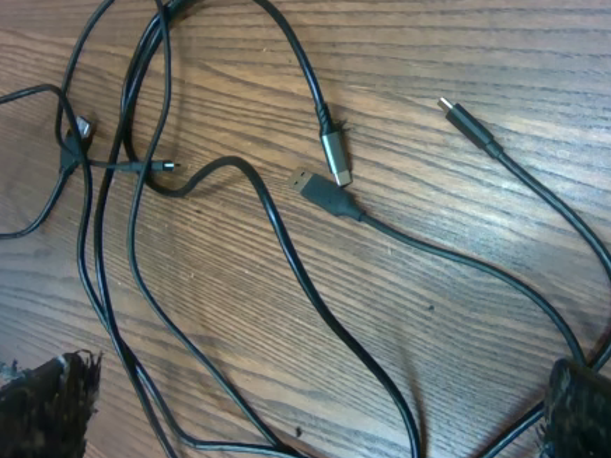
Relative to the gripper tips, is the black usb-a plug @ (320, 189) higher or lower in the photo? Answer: higher
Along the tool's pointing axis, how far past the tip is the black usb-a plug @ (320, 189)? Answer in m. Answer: 0.153 metres
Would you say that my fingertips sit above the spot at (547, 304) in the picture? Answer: no
